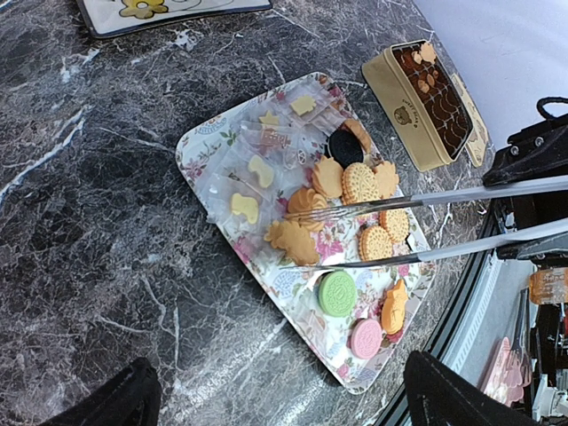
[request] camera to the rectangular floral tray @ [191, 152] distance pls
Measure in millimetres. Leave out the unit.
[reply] 228
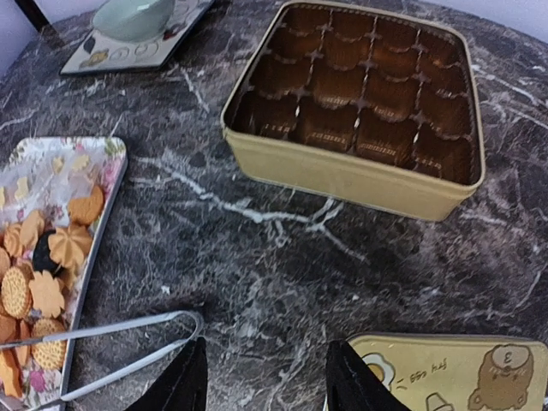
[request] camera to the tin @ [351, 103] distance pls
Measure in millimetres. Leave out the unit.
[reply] 185
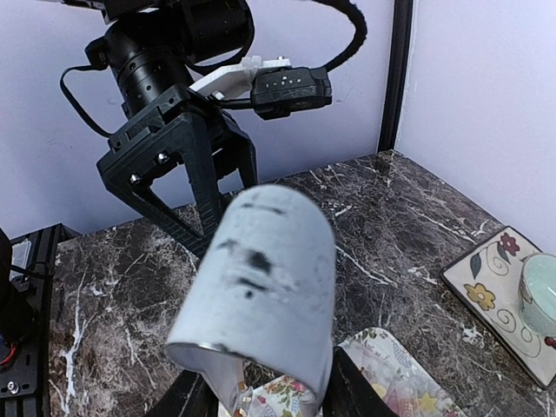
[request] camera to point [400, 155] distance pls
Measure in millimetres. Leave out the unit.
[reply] 609
